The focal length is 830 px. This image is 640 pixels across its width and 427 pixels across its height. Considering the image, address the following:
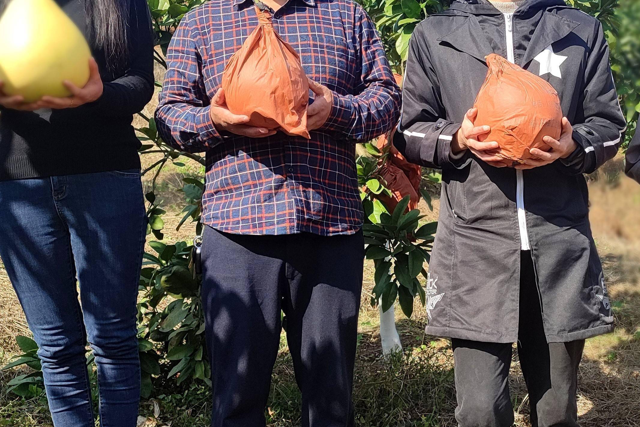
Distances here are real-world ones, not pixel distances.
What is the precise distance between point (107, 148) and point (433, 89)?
1.10 metres

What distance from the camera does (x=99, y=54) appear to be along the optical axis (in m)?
2.66

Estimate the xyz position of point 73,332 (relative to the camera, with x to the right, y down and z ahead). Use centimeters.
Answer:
(-81, 39, 284)

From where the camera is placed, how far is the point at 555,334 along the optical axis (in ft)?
8.66

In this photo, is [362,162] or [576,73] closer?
[576,73]

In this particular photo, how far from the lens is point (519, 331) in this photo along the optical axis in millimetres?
2841

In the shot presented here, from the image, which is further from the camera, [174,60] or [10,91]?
[174,60]

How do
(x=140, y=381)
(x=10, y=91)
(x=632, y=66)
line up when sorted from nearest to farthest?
(x=10, y=91), (x=140, y=381), (x=632, y=66)

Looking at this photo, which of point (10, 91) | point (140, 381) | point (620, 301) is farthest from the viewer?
point (620, 301)

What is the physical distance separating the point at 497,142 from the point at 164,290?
1.74 m

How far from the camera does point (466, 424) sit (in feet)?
8.97

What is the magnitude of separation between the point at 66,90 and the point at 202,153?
1215 millimetres

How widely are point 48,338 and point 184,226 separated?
4355 millimetres

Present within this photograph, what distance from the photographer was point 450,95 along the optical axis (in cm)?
280

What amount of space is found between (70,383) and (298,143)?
1110 millimetres

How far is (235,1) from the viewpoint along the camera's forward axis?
9.19 feet

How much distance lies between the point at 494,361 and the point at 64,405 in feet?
4.73

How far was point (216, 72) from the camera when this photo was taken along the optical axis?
2.75 metres

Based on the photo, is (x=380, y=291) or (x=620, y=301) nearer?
(x=380, y=291)

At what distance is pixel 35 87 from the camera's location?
7.34 feet

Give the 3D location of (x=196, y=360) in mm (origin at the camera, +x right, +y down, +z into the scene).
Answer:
(-502, 603, 3507)

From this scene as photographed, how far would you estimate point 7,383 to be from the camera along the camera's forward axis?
12.4 ft

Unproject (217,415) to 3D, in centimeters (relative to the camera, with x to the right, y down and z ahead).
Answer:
(-33, 65, 276)
